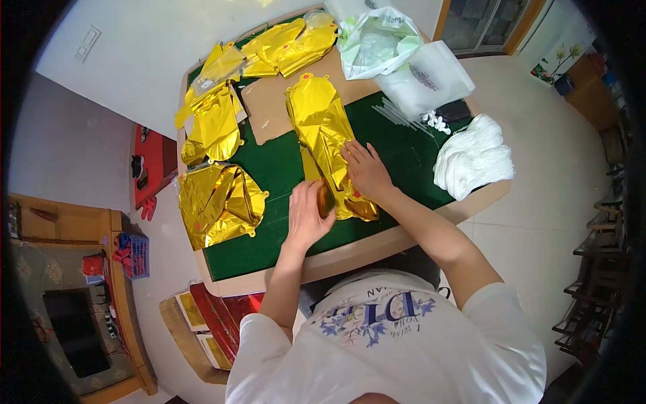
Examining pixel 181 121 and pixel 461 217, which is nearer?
pixel 461 217

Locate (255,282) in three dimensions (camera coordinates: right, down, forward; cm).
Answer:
(-17.7, 21.2, 47.6)

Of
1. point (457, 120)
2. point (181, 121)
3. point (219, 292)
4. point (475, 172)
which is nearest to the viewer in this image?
point (475, 172)

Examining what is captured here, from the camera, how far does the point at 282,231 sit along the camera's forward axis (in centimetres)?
48.5

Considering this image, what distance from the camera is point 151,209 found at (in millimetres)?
1626

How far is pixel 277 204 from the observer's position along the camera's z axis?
49.0 cm

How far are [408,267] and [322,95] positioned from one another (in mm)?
2201

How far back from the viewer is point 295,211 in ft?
1.345

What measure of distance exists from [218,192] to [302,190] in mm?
255

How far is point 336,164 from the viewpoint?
0.477 meters

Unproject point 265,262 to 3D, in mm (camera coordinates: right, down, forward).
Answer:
(-149, 157, 488)

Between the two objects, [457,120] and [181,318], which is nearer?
[457,120]

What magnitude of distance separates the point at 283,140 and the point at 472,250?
0.481m

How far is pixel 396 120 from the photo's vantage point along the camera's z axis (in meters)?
0.467

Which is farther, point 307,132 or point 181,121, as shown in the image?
point 181,121

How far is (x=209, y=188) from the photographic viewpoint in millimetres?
503

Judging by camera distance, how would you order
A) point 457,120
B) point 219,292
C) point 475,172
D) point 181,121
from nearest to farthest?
point 475,172 → point 457,120 → point 219,292 → point 181,121

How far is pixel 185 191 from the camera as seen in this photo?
1.695 ft

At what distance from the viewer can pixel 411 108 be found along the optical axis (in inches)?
17.97

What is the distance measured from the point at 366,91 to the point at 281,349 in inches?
22.93

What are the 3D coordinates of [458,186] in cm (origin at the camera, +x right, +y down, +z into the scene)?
(28.5, -2.7, 37.3)

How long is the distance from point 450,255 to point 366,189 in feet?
0.740

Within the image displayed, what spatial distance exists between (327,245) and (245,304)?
53.2 centimetres
